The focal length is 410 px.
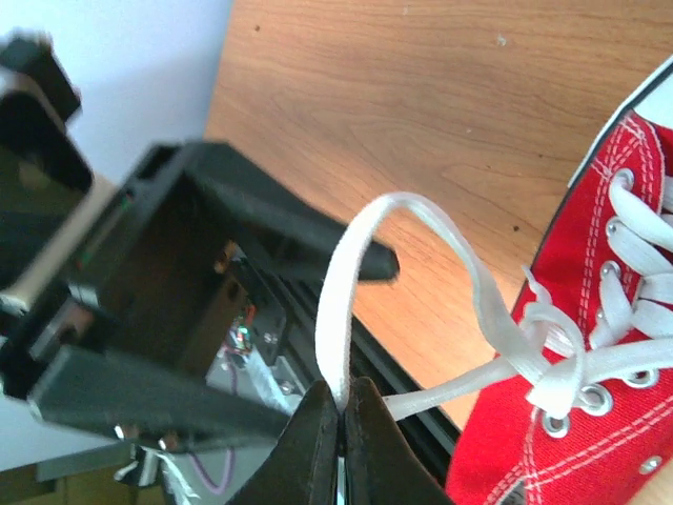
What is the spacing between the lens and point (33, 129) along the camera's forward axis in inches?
3.93

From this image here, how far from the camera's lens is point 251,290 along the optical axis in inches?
17.77

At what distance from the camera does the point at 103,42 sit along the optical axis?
545mm

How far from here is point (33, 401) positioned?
10.6 centimetres

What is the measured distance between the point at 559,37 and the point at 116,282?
0.224 meters

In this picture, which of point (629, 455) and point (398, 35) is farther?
point (398, 35)

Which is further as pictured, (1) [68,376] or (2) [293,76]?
(2) [293,76]

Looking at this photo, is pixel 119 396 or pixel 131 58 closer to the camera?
pixel 119 396

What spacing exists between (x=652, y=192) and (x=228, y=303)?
161 mm

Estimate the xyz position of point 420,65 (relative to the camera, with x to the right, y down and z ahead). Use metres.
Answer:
(0.055, -0.124, 0.274)

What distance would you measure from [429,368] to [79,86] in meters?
0.585

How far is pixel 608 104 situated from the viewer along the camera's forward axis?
18.2cm

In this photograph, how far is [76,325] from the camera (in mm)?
132

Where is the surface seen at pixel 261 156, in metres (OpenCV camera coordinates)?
(-0.085, -0.107, 0.462)

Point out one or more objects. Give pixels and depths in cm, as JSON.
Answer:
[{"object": "shoe", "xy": [620, 347], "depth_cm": 12.0}]

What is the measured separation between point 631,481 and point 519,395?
4.7cm

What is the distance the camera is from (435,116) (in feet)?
0.858

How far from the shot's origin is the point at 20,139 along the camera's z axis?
0.098 meters
